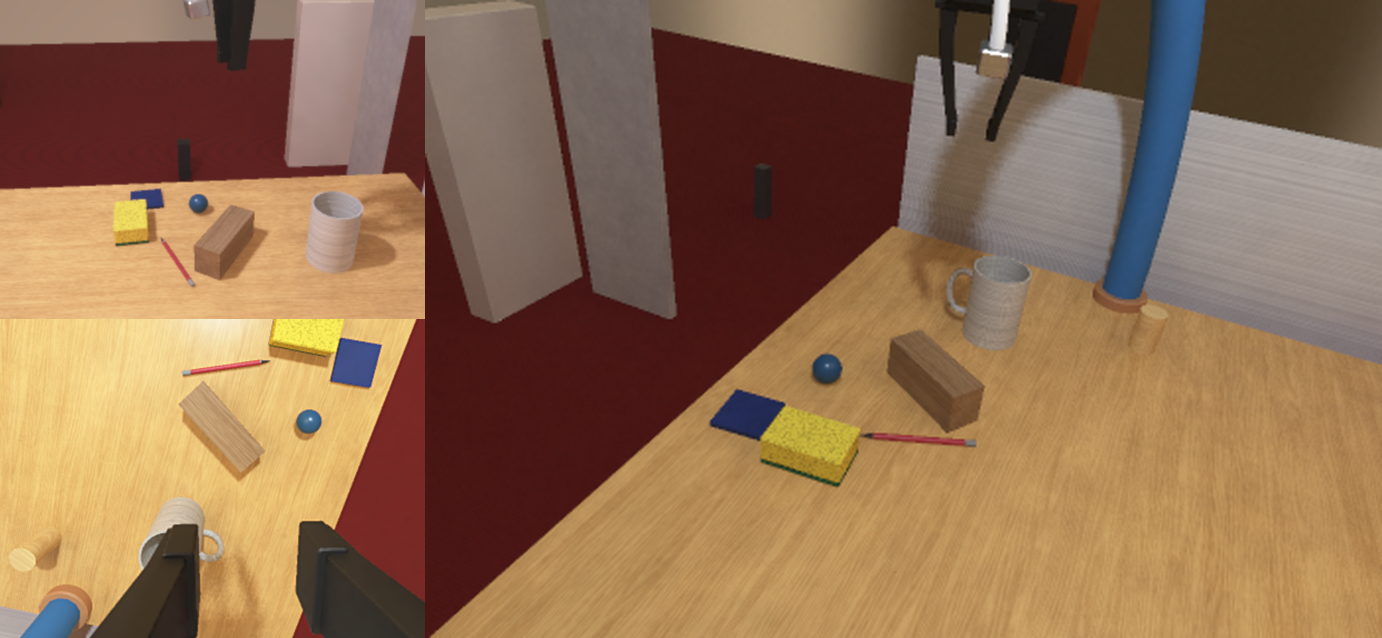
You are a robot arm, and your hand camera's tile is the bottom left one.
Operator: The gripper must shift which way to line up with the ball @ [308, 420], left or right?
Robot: right
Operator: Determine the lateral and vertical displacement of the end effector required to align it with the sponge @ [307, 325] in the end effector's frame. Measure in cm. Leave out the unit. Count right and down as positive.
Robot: 12.1, -15.0
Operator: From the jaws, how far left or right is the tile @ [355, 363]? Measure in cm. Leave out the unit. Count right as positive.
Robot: 21.3
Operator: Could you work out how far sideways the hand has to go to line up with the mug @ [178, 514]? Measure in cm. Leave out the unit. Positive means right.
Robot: -6.8
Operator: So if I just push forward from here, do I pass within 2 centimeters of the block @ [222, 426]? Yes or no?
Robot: yes
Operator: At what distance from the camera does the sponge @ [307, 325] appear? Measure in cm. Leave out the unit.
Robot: 35.9
